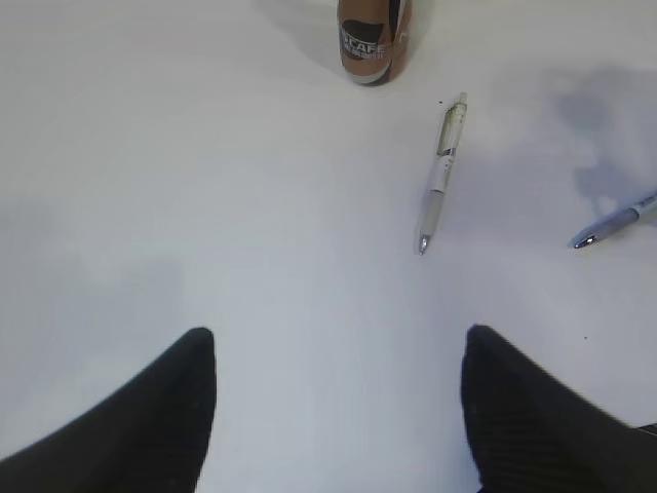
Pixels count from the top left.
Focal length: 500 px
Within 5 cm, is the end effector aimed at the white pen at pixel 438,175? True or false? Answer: false
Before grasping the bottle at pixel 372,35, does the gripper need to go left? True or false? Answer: false
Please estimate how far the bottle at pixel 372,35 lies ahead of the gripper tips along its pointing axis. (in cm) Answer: About 30.5 cm along the axis.
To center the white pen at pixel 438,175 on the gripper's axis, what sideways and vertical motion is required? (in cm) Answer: It's 8.6 cm right and 3.5 cm down.
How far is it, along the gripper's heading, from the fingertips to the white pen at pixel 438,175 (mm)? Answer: 305 mm in the pointing direction.
